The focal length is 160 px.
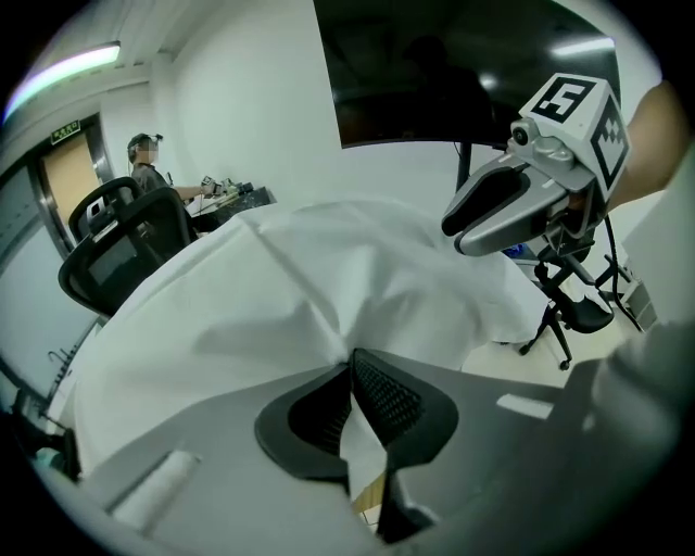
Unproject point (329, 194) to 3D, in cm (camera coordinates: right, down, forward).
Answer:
(-13.5, -55.0, 108.2)

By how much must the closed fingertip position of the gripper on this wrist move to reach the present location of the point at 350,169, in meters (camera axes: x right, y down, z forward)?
(0.001, -0.700, 0.816)

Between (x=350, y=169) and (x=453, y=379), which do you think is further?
(x=350, y=169)

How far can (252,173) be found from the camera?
43.90 inches

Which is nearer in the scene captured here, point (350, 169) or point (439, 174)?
point (439, 174)

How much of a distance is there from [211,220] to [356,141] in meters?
1.069

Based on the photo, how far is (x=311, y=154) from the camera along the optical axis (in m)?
0.922

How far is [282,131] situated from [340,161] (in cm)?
46.5

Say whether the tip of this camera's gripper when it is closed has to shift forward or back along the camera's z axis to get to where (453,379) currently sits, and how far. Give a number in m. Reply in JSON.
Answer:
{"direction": "back", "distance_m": 0.051}

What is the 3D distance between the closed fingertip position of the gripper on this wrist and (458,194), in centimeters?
18.7

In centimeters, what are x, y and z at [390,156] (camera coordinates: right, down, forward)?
(23.8, -66.6, 80.8)

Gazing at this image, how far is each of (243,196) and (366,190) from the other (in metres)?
0.886

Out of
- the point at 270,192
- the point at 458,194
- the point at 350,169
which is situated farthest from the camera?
the point at 270,192

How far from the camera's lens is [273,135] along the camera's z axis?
875 millimetres

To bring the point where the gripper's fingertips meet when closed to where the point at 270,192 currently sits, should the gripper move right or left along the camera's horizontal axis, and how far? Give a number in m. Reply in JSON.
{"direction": "left", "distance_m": 0.650}

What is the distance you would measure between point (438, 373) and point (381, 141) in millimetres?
635

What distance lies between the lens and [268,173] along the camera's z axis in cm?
108.5

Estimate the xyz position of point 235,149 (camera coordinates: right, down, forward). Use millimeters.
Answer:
(-939, -1025, 995)

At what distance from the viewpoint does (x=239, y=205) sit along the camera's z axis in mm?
998

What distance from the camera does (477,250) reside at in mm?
118

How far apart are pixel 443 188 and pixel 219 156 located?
72.07 inches

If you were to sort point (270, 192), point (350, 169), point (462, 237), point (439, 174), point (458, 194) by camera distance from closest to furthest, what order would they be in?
point (462, 237) → point (458, 194) → point (439, 174) → point (350, 169) → point (270, 192)

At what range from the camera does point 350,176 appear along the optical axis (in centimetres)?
95.6

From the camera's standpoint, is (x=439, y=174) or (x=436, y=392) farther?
(x=439, y=174)

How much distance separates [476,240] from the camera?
114 millimetres

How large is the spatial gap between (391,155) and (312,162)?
51.4cm

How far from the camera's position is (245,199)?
40.85 inches
